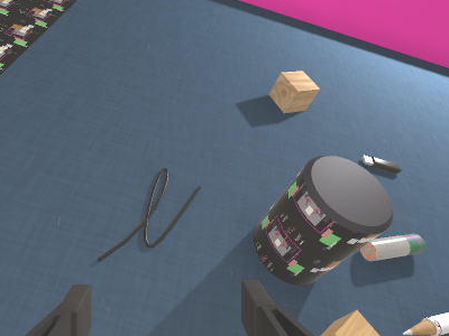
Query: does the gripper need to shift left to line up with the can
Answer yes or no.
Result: No
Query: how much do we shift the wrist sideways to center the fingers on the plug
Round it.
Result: Right: 29 cm
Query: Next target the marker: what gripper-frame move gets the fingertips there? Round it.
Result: Right: 25 cm; down: 10 cm; forward: 16 cm
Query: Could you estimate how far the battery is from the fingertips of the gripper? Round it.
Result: 31 cm
